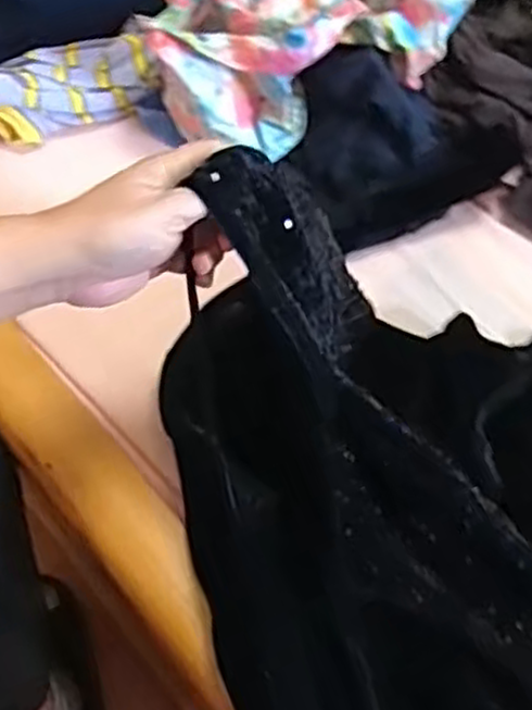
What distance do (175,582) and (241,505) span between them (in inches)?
4.37

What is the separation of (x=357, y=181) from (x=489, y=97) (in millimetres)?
175

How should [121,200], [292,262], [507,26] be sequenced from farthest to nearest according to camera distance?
[507,26]
[292,262]
[121,200]

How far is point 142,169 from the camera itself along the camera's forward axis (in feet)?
1.530

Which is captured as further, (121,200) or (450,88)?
(450,88)

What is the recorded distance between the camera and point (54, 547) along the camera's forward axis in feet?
3.545

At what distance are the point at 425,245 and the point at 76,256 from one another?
487 millimetres

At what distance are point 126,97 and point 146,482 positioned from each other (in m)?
0.459

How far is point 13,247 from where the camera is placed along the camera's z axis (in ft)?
1.451

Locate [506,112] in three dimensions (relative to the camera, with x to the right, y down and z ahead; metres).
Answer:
(0.264, -0.266, 0.850)

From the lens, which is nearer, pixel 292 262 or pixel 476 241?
pixel 292 262

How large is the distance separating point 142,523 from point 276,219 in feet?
0.940

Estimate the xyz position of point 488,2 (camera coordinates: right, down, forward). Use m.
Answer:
(0.258, -0.409, 0.890)

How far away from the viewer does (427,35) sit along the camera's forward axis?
0.787m

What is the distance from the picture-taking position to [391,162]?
0.818m

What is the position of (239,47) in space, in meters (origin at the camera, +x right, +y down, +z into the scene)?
(-0.026, -0.303, 0.761)

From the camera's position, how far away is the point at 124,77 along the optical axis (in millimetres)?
872

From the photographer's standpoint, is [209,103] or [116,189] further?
[209,103]

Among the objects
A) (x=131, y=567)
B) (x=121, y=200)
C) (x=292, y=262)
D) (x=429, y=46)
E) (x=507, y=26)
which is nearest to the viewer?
(x=121, y=200)

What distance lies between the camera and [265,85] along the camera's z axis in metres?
0.821

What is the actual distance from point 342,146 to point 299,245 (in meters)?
0.327

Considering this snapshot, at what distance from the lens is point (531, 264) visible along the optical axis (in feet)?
2.742

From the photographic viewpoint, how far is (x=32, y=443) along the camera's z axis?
686mm
